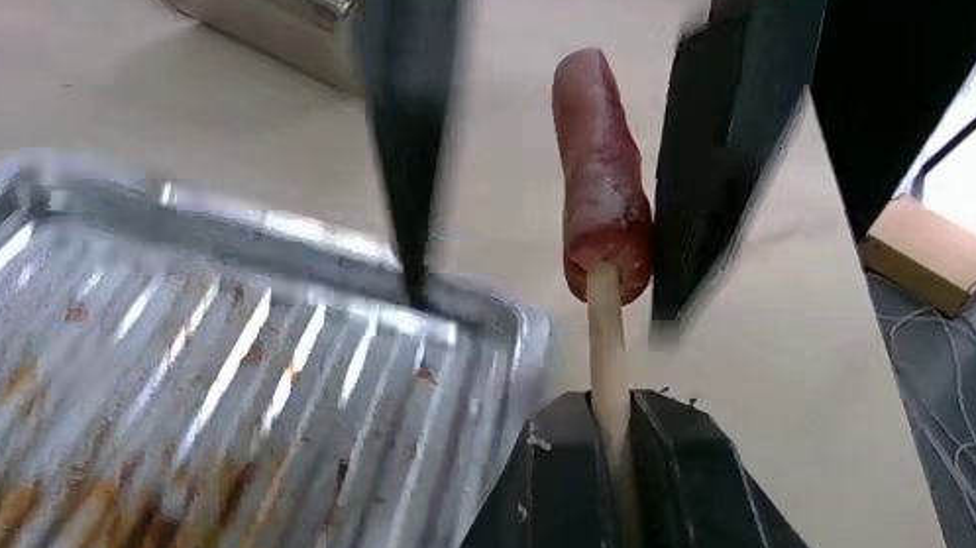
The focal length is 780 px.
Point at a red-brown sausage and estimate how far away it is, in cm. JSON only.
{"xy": [603, 205], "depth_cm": 11.5}
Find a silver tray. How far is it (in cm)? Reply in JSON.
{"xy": [185, 382], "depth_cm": 17.3}
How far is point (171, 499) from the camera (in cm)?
15.3
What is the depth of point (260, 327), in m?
0.19
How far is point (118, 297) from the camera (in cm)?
18.7
